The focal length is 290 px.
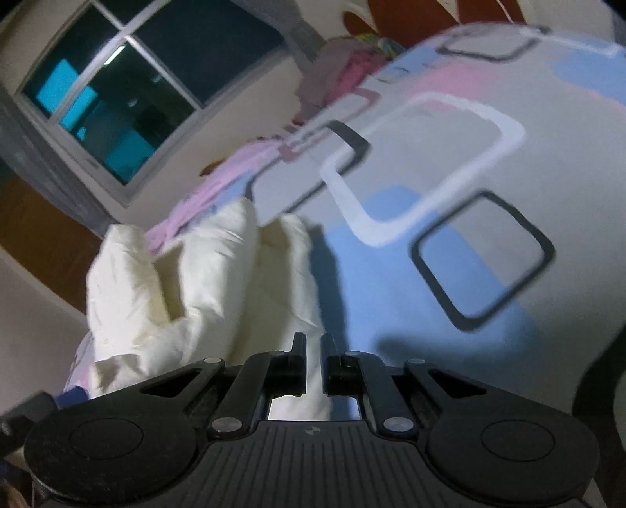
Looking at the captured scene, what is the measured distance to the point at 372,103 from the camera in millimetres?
510

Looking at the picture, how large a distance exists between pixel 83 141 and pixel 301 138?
1.93 meters

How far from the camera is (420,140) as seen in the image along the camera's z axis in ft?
1.13

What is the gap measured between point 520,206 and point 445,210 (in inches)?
2.96

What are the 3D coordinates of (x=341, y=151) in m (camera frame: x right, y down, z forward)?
(0.044, -0.195, 0.456)

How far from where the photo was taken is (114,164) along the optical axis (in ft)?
5.37

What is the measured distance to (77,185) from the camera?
147.6 cm

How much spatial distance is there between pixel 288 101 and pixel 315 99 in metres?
0.47

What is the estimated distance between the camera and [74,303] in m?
1.97

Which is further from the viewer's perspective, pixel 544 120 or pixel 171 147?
pixel 171 147

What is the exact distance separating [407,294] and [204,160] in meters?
1.93

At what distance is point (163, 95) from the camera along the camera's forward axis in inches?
59.24

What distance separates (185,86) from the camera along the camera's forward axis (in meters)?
1.52

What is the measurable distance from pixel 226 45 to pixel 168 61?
403 millimetres

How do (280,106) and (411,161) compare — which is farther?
(280,106)

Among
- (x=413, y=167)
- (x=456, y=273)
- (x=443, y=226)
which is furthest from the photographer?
(x=413, y=167)

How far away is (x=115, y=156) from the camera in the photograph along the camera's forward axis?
1.61m

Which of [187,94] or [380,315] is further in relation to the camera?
[187,94]

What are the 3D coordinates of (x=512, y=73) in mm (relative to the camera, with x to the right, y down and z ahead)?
(320, -316, 309)

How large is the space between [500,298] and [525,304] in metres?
0.02

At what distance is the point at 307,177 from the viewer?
470 millimetres

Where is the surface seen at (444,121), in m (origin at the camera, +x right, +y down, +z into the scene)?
(0.180, -0.204, 0.339)

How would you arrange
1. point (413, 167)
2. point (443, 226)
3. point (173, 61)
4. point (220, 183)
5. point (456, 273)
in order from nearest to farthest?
point (456, 273) → point (443, 226) → point (413, 167) → point (220, 183) → point (173, 61)
